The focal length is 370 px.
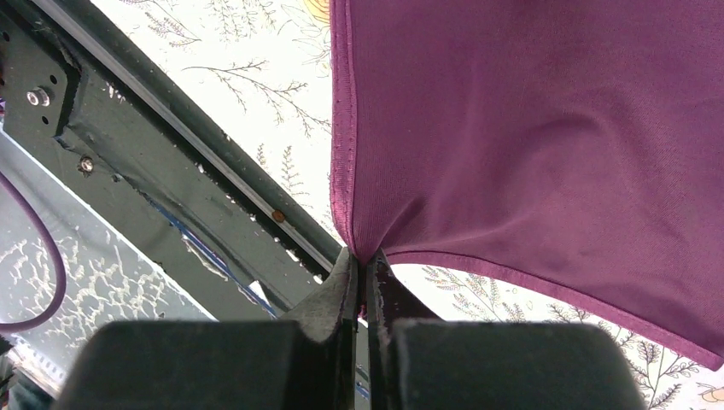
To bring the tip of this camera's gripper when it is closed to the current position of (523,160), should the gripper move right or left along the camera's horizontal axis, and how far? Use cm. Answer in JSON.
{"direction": "right", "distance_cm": 7.9}

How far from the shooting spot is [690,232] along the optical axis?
173 millimetres

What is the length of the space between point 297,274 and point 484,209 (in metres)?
0.15

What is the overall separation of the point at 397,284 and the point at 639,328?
0.584 ft

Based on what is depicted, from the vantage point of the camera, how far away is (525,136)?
6.97 inches

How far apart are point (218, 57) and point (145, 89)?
70mm

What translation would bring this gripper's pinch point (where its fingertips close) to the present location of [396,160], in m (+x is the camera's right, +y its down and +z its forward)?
(0.013, -0.037, -0.007)

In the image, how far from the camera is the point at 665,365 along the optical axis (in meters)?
0.21

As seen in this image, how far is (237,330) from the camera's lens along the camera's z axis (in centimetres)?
3.4

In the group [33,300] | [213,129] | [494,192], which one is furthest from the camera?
[33,300]

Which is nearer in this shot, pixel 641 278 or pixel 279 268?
pixel 641 278

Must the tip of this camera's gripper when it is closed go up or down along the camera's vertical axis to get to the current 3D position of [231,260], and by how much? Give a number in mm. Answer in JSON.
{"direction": "down", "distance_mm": 22}

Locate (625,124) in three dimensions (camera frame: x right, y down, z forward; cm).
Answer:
(11.7, -3.8, 16.4)

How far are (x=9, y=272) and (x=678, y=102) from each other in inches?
24.34

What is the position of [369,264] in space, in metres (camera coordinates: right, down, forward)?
(0.001, 0.018, 0.122)

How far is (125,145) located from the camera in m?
0.27

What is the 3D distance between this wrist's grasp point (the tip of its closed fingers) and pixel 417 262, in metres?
0.09

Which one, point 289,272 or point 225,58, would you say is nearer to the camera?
point 225,58

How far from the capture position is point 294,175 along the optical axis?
0.24m

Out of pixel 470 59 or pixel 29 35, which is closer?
pixel 470 59

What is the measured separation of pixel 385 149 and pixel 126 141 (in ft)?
0.75

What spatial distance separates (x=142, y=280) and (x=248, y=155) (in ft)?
0.63

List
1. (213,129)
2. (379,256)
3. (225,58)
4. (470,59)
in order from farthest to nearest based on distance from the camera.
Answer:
1. (213,129)
2. (225,58)
3. (470,59)
4. (379,256)

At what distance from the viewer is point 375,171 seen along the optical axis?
0.434ft

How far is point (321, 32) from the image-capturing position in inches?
7.50

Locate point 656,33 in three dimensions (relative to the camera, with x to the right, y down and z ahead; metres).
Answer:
(0.117, -0.071, 0.147)

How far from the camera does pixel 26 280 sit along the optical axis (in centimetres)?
41.9
